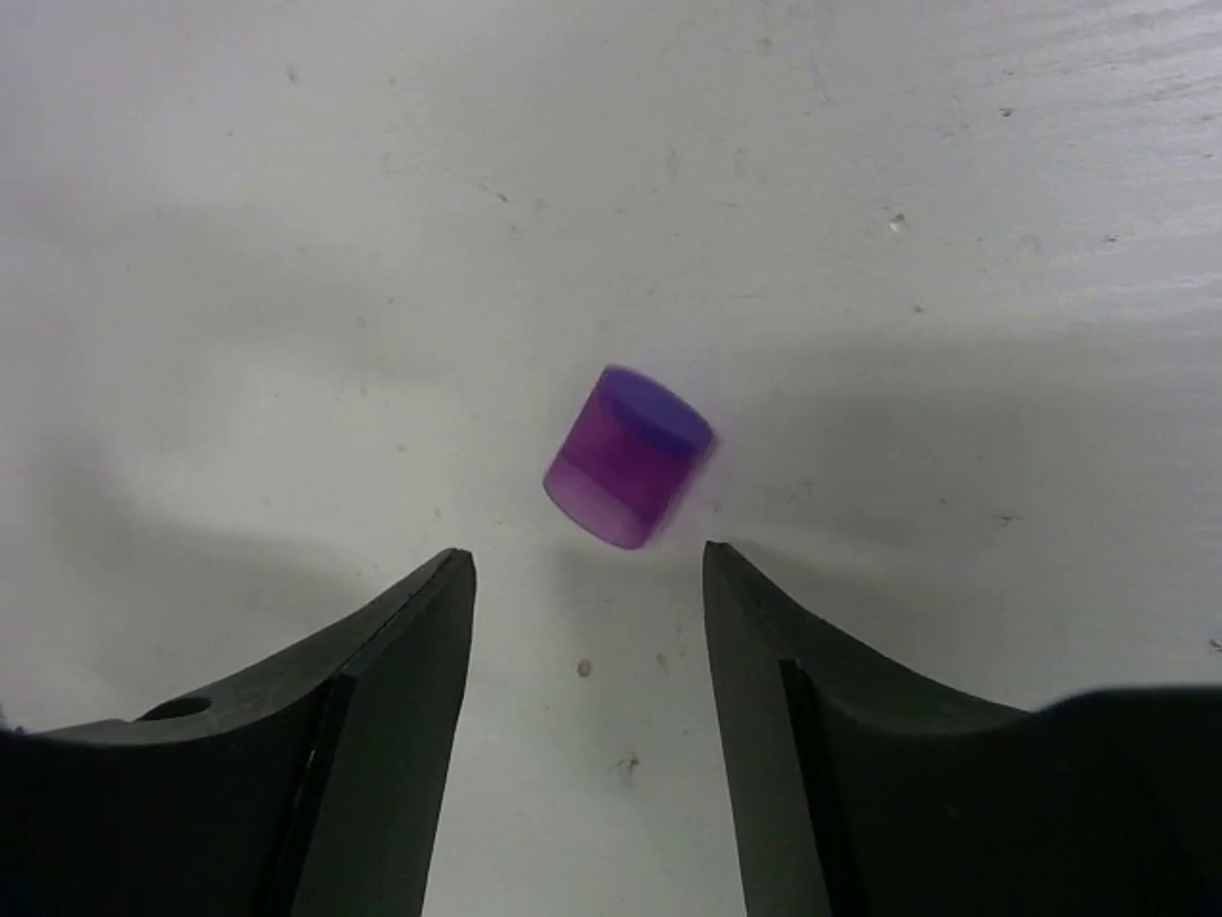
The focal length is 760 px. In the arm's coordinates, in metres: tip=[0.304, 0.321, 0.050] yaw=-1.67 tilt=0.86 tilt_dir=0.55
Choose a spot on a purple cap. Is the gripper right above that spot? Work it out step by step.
Purple cap: pixel (631, 457)
Spot straight below the gripper: (646, 533)
Error right in the image ≈ -0.003 m
Error up in the image ≈ 0.018 m
Image right, in the arm's axes = (cos(yaw), sin(yaw)) = (cos(-1.67), sin(-1.67)) = (-0.099, -0.995)
Image up, in the arm's axes = (-sin(yaw), cos(yaw)) = (0.995, -0.099)
Move = error right × image right + error up × image up = -0.003 × (-0.099, -0.995) + 0.018 × (0.995, -0.099) = (0.018, 0.001) m
Target = tip + move = (0.304, 0.321) + (0.018, 0.001) = (0.322, 0.322) m
Length of the move = √(0.018² + 0.001²) = 0.018 m
Lined up (within 0.02 m)? 0.018 < 0.02, so yes
